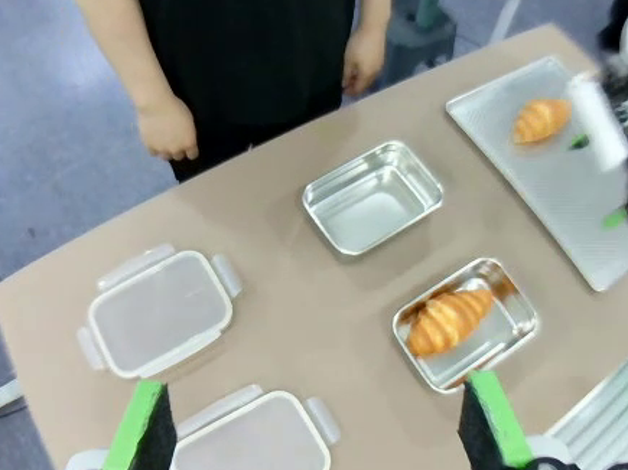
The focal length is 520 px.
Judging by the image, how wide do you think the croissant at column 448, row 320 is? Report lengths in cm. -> 7.2 centimetres.
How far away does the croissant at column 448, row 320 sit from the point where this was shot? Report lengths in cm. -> 66.3 centimetres.
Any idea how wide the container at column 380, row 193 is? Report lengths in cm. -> 12.3 centimetres.
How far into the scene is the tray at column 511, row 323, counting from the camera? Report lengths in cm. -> 70.8 centimetres.
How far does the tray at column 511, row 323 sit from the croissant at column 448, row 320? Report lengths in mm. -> 117 millimetres.
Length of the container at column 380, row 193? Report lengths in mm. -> 182 millimetres.
